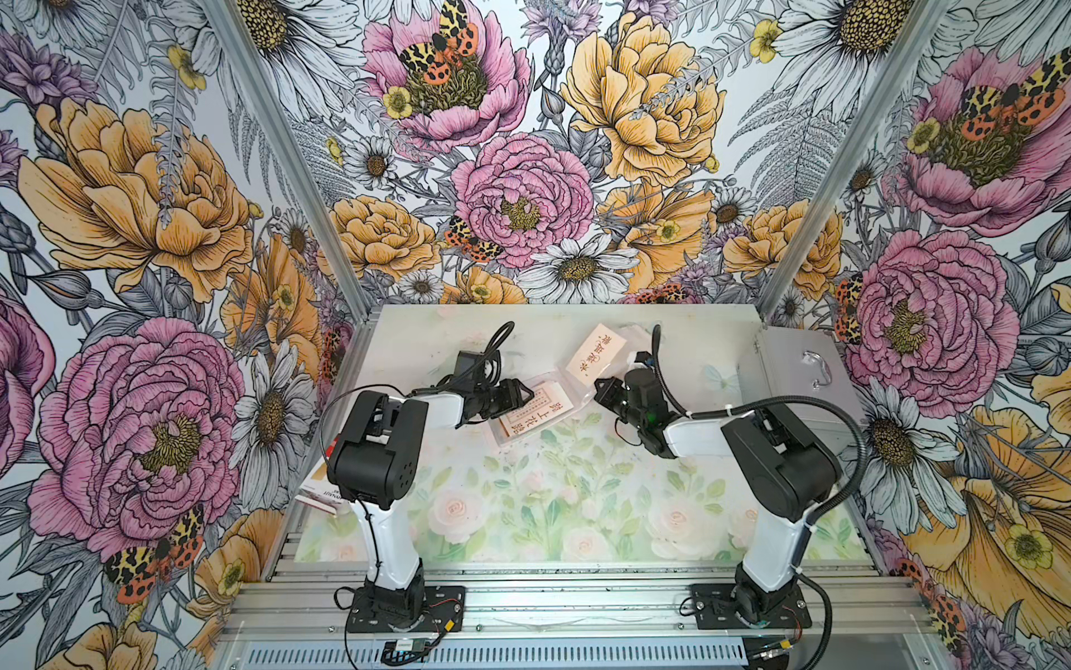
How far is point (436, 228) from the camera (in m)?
1.074
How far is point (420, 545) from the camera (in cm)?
82.8
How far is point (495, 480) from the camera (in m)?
0.912
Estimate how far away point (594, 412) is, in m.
1.017
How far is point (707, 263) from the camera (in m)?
1.168
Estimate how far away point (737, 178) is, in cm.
97.7
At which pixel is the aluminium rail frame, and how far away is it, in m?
(627, 611), 0.767 m
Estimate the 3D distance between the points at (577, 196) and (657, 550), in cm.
78.8
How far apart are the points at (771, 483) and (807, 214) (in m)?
0.816
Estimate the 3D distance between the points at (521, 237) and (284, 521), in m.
0.842
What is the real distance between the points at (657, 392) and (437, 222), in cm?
68.3
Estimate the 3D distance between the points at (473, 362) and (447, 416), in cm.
14.9
